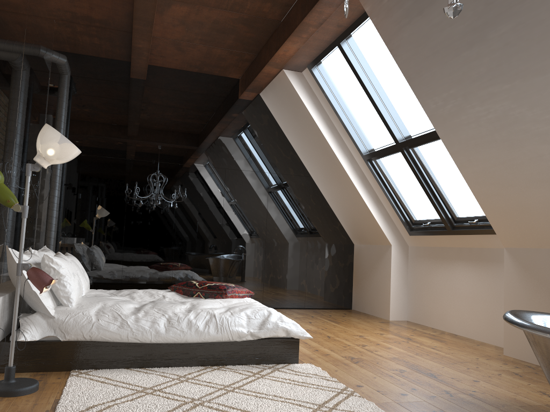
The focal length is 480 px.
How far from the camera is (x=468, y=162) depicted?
14.0 ft

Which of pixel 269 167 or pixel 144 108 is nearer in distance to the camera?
pixel 144 108

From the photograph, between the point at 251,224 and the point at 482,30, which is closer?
the point at 482,30

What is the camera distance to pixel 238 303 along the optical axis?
4.16 metres

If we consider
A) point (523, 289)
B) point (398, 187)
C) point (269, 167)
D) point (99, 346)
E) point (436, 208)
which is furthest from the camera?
point (269, 167)

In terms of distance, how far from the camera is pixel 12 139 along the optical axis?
155 inches

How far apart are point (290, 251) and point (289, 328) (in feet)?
11.6

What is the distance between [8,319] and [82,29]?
374cm

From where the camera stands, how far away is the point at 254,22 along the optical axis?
5.25 meters

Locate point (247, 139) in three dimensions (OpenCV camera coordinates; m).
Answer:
(-0.40, -0.99, 7.04)

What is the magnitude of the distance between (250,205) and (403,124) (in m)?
2.68

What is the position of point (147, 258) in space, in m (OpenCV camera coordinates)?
(-1.74, 0.72, 6.49)

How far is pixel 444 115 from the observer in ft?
13.7

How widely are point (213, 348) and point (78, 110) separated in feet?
14.0

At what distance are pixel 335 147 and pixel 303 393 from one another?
12.8ft

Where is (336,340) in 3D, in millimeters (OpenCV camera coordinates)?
(611, 1342, 4733)

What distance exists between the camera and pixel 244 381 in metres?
3.12

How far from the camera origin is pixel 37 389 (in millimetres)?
2774

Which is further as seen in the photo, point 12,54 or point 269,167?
point 269,167

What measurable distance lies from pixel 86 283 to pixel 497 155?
3698 millimetres

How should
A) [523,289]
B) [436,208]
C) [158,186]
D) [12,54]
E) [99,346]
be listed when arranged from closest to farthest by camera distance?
1. [99,346]
2. [12,54]
3. [523,289]
4. [436,208]
5. [158,186]

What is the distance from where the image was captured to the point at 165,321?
11.3ft

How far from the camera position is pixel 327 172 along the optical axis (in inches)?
267
